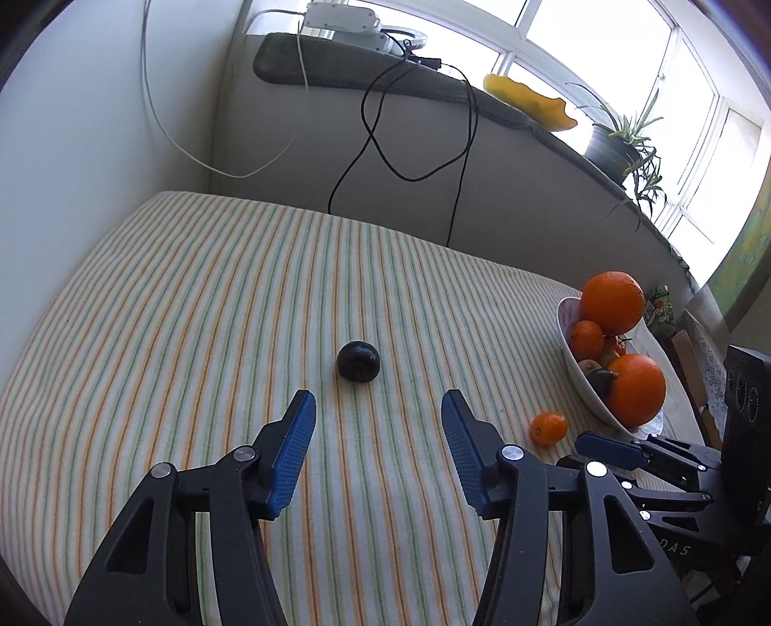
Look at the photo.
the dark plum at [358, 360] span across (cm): 2.4
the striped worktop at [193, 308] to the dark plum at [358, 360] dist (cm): 10.6
